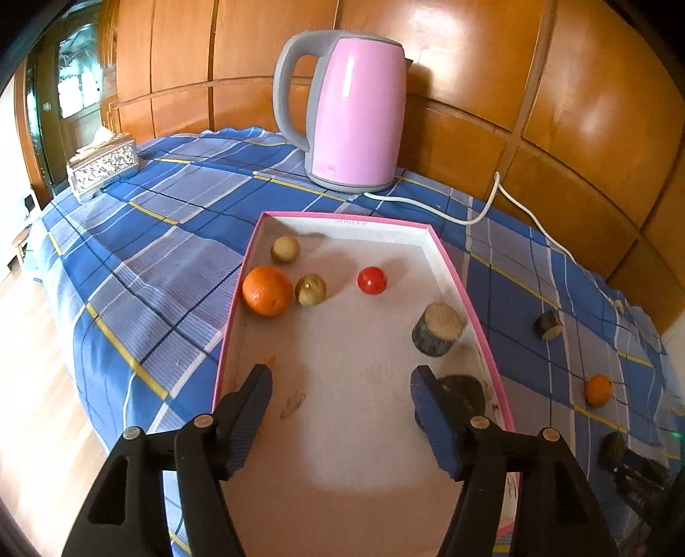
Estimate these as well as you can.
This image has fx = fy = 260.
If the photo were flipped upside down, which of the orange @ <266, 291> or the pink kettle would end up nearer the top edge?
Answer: the orange
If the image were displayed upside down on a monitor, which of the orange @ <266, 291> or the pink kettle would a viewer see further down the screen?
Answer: the pink kettle
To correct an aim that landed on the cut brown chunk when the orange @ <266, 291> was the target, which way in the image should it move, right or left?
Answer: left
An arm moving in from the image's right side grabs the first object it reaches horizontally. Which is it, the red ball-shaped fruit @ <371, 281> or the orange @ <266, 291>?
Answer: the red ball-shaped fruit
